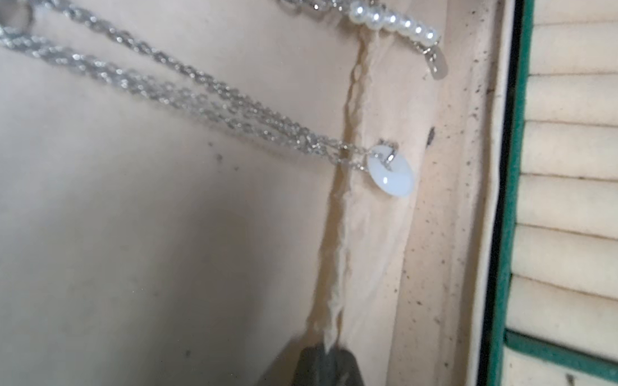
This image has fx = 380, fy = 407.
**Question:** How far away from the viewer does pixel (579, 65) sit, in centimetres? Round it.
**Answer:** I'd say 11 centimetres.

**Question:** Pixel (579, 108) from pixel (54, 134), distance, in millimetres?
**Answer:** It comes to 125 millimetres.

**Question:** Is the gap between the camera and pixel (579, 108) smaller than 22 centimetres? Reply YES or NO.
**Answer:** YES

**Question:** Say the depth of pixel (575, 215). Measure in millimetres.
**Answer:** Pixel (575, 215) sits about 99 millimetres away.

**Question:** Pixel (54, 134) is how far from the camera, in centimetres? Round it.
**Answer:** Approximately 5 centimetres.

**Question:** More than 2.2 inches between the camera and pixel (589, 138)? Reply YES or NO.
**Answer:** YES

